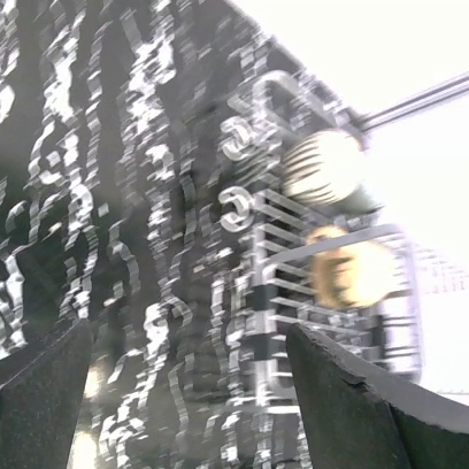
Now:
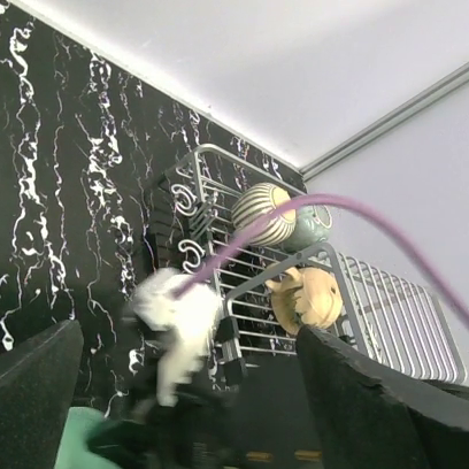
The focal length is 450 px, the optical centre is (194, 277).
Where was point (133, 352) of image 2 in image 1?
[155, 306]
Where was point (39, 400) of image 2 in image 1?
on the gripper
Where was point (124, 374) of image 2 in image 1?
[139, 331]
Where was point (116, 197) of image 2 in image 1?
[159, 122]
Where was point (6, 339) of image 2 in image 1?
[15, 279]
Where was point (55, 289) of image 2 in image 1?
[77, 225]
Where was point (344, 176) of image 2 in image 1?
[410, 132]
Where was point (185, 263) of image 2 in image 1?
[226, 216]
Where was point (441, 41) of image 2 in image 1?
out of view
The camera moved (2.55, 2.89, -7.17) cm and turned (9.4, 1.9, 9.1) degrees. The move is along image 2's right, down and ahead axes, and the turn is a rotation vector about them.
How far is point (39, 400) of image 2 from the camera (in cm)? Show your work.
Same point in image 1: it moves with the camera, so can't triangulate
Estimated depth ≈ 11.3 cm
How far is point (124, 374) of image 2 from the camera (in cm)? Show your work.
Same point in image 1: (139, 331)
Lens distortion: small
Corrected for the turn = (139, 331) rotated by (-9.4, -1.9, -9.1) degrees = (137, 418)
Shift in y = 418 - 374 = 44 px
Pixels from centre = 418 - 277 = 141 px
Depth = (focal length · move down - pixels from centre · move ahead) / shift = (450 · 2.89 - 141 · (-7.17)) / 44 = (1300.5 - (-1010.97)) / 44 = 2311.47 / 44 = 52.5 cm
